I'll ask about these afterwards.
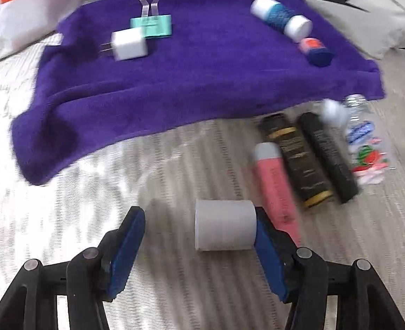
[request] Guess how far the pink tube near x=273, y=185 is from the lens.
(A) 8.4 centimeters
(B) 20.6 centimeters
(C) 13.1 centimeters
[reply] C
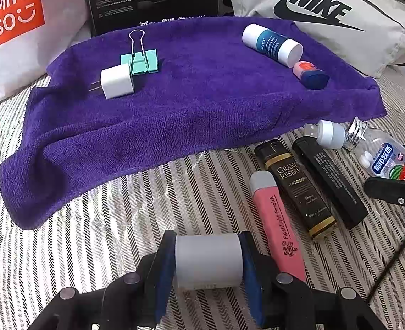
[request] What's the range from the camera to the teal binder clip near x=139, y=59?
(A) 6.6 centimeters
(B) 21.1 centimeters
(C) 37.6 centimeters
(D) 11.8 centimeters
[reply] B
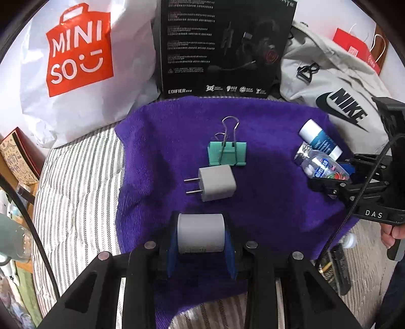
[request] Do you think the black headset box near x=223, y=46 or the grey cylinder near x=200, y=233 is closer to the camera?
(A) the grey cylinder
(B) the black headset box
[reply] A
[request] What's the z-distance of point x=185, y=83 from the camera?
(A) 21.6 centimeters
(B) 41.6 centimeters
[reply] A
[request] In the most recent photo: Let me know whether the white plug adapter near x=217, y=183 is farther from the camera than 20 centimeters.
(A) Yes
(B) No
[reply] B
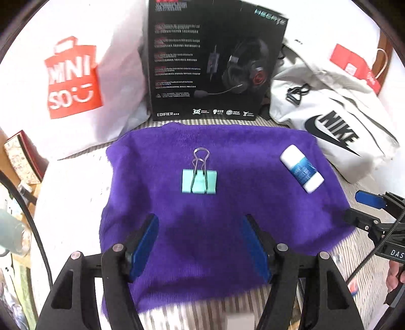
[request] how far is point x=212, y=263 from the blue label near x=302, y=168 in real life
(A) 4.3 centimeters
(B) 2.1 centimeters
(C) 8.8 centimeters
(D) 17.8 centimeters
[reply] D
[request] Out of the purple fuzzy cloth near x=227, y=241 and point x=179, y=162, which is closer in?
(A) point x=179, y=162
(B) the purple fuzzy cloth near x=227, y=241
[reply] B
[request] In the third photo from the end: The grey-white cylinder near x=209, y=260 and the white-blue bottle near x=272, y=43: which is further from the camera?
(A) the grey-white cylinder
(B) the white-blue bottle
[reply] B
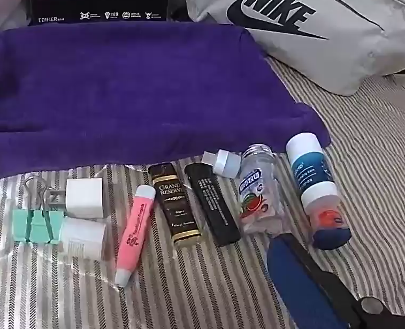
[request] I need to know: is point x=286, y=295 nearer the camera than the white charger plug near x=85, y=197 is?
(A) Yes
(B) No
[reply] A
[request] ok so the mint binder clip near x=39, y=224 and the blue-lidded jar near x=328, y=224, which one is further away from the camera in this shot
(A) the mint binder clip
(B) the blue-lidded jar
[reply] B
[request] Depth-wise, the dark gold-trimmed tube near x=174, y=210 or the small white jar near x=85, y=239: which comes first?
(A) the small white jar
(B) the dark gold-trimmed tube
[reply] A
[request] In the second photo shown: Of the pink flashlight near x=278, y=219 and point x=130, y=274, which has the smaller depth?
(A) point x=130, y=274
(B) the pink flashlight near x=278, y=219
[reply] A
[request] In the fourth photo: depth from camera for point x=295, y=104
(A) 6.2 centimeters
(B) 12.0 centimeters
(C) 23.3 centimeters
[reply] C
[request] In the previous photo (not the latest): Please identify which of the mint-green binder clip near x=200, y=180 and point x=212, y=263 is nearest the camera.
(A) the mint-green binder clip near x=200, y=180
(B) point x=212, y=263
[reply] B
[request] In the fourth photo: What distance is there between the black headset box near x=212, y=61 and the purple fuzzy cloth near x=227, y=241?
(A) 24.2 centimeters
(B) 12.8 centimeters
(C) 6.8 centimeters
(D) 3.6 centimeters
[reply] A
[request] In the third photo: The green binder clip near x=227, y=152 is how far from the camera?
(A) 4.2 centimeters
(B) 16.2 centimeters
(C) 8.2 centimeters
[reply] B
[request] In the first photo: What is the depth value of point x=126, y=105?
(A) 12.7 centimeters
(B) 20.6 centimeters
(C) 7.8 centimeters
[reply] A
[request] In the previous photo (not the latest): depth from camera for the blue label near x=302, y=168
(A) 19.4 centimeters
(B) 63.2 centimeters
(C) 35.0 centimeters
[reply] A
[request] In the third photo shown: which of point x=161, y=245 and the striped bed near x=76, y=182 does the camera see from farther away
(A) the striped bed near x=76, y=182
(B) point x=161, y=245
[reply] A
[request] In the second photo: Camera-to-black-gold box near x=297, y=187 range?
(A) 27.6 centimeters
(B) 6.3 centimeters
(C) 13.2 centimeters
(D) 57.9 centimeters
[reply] C
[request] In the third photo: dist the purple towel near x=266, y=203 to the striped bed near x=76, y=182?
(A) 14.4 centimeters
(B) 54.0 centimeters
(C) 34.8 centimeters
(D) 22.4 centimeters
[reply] D
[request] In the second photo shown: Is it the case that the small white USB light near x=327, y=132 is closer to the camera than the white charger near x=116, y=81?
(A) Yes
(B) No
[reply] A
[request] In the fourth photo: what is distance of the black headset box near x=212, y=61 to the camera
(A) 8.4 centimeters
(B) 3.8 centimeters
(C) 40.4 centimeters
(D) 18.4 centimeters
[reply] D
